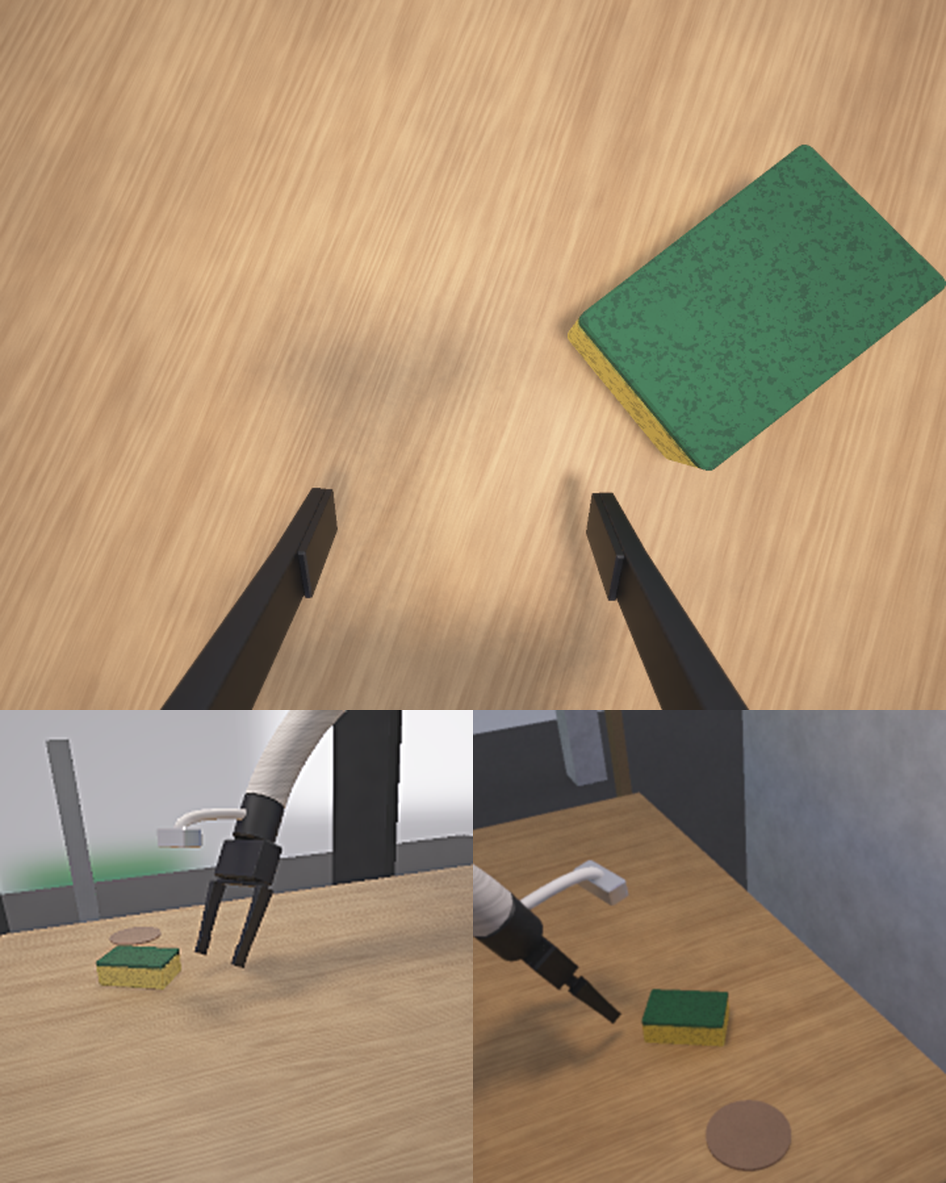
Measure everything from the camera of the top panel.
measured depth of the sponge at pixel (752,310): 14.8cm
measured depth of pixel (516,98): 20.4cm
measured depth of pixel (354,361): 19.4cm
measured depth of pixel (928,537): 16.8cm
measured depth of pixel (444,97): 20.7cm
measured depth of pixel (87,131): 22.0cm
